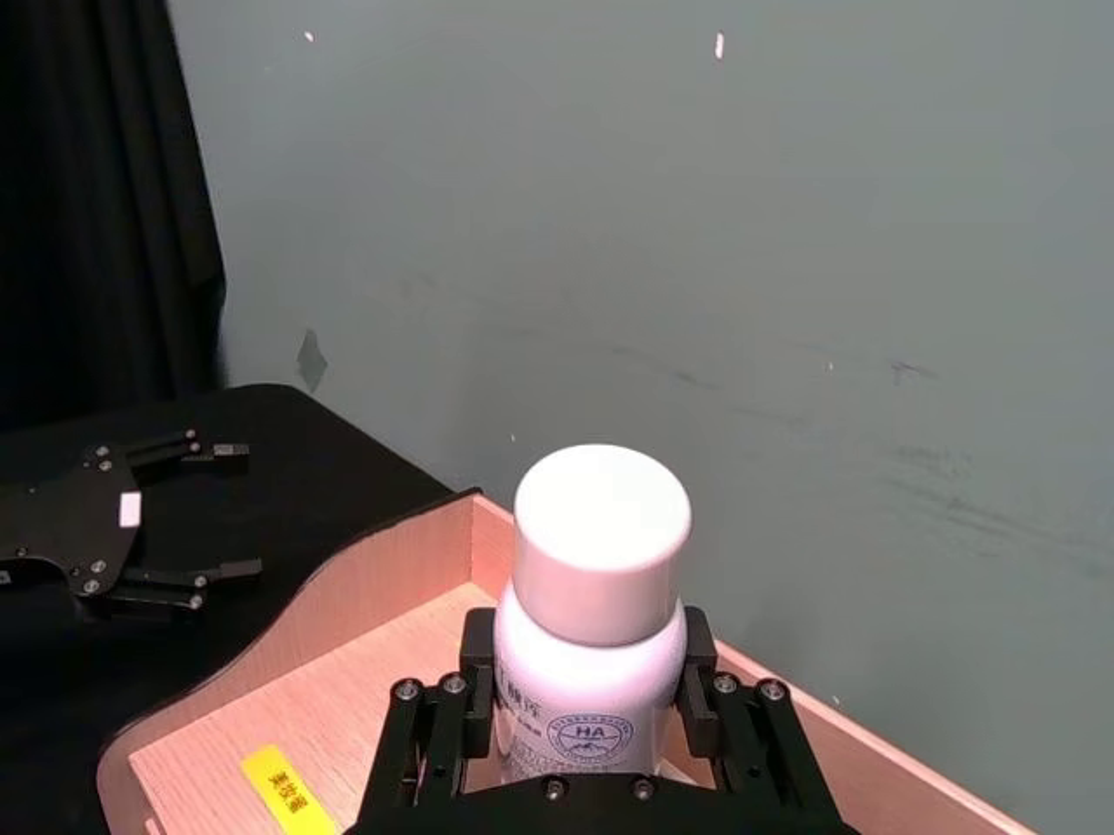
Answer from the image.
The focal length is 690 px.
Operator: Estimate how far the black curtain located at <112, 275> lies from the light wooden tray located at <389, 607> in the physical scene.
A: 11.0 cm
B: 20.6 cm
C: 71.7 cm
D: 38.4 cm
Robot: C
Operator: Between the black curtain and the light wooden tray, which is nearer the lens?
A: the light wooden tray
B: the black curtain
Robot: A
